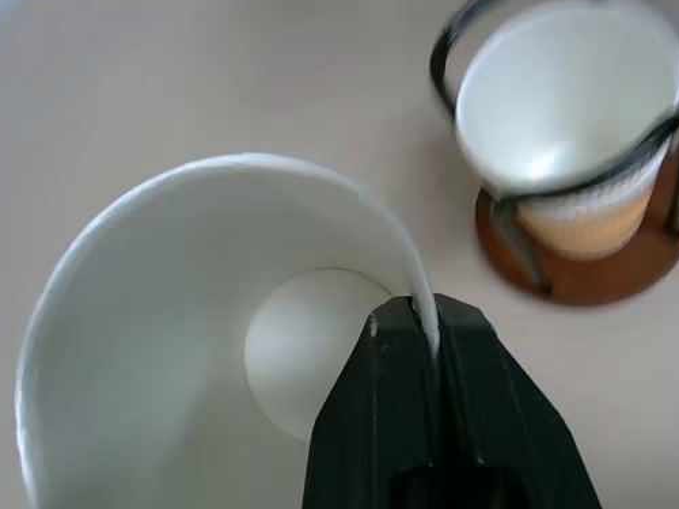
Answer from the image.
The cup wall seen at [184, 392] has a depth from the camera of 13cm.
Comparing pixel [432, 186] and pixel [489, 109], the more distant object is pixel [432, 186].
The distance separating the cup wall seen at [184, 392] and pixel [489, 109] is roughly 17cm.
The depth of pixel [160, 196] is 8cm.
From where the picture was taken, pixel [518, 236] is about 26cm away.
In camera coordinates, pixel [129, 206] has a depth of 8cm.
